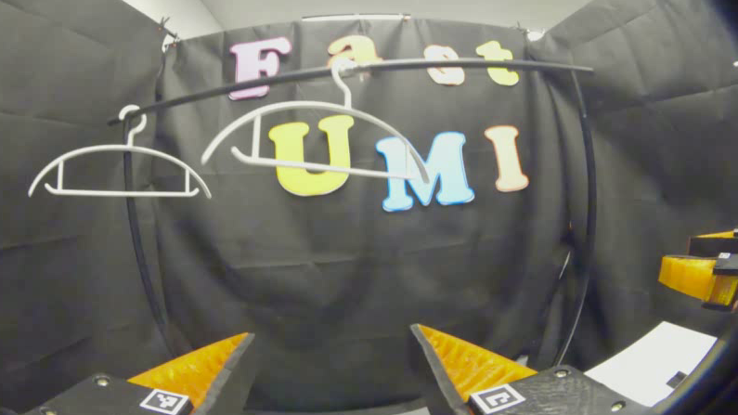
In camera coordinates, the spot at pixel (576, 160) has a depth of one hundred centimetres.
From the spot at pixel (545, 297) to the spot at pixel (349, 26) it is one hundred sixty-three centimetres.
Weighing the spot at pixel (160, 263) against the spot at pixel (545, 297) for camera distance, the nearer is the spot at pixel (160, 263).
The depth of the spot at pixel (321, 39) is one hundred nine centimetres.
